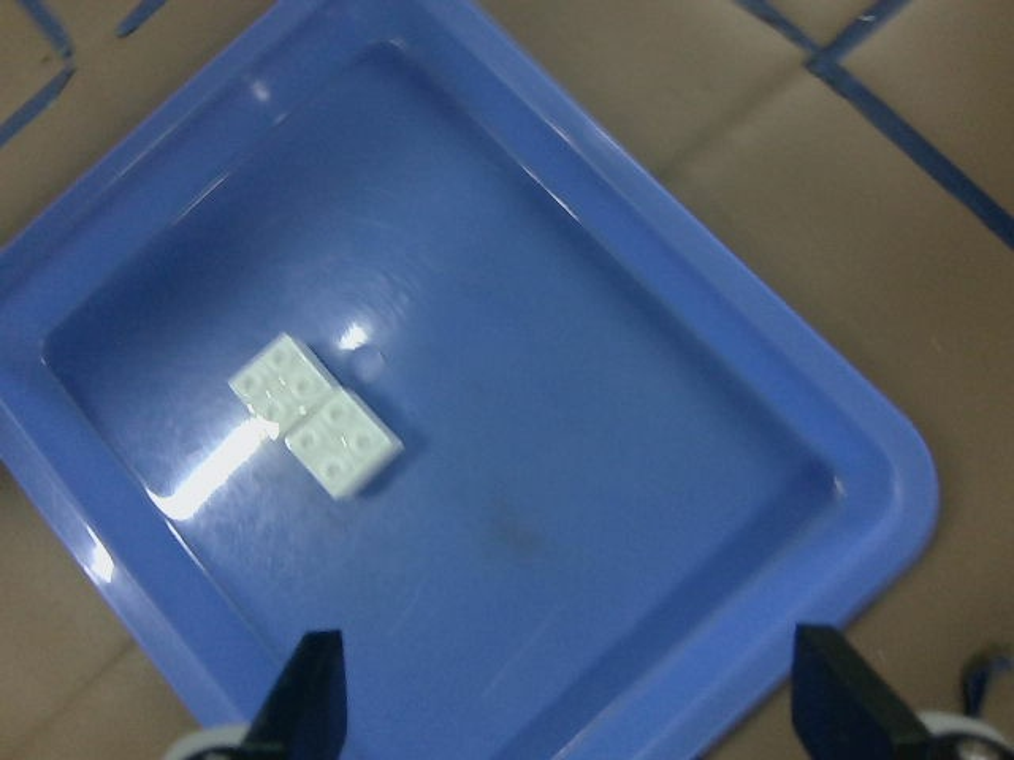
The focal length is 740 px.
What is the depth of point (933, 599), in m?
0.276
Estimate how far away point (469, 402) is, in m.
0.307
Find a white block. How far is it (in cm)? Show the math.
Pixel: (343, 444)
Opposite edges: (311, 473), (373, 413)
Size in the image = √((373 − 311)² + (473 − 413)²) = 86 px
Real size ≈ 3.4 cm
Depth = focal length × real size / size in the image = 740 × 3.4 / 86 = 29.3 cm
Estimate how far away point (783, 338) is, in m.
0.267
